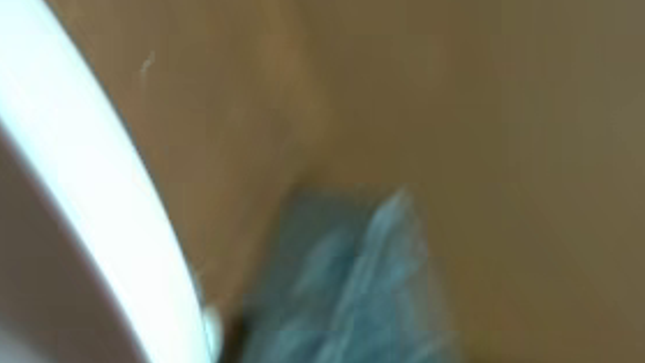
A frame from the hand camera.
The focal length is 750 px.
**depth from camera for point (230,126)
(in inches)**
From where the picture was taken, point (230,126) is about 26.6 in away.

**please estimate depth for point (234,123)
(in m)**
The camera is separated from point (234,123) by 0.678 m.

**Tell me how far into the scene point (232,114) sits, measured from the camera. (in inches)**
Measured from the camera, point (232,114) is 26.5 in away.

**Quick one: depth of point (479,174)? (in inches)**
From where the picture was taken, point (479,174) is about 35.6 in away.

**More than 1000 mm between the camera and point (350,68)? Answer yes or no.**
No.

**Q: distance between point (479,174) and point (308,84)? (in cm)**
Between point (479,174) and point (308,84), the distance is 23.6 cm.

